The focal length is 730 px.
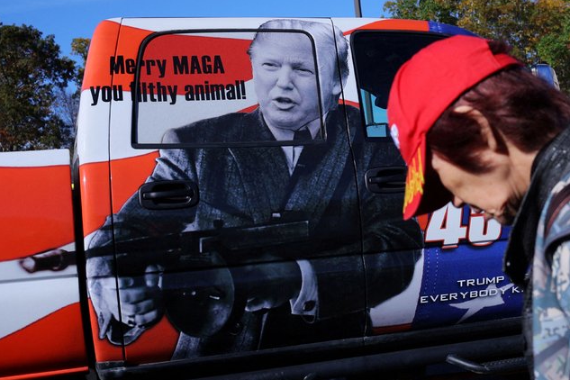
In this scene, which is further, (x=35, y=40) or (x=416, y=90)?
(x=35, y=40)

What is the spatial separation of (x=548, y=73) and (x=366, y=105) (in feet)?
3.04

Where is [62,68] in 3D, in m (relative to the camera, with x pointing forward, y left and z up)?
(23.53, 7.20, 3.92)

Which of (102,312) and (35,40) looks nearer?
(102,312)

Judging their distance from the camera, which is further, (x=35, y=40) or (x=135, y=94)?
(x=35, y=40)

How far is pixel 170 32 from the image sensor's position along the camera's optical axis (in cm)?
321

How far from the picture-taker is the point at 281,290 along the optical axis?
304 cm

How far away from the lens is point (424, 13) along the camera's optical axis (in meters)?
26.1

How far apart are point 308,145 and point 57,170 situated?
3.49 feet

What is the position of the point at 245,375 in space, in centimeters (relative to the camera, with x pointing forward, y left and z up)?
(302, 16, -77)

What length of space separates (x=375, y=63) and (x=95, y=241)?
5.05 ft

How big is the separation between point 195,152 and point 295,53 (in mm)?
676

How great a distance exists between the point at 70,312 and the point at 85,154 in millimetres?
634

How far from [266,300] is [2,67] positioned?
20.7 meters

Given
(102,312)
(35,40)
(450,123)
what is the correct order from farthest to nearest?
(35,40) > (102,312) > (450,123)

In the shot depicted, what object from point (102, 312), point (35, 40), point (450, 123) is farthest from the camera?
point (35, 40)

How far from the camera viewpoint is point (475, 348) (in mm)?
3304

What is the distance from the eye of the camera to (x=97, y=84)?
10.1 ft

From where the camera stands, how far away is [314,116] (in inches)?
128

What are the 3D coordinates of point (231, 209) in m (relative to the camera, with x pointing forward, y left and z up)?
(3.03, 0.22, -0.08)

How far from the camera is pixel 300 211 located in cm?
309

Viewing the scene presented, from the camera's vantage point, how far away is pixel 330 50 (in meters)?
3.36

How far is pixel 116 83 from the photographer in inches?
122
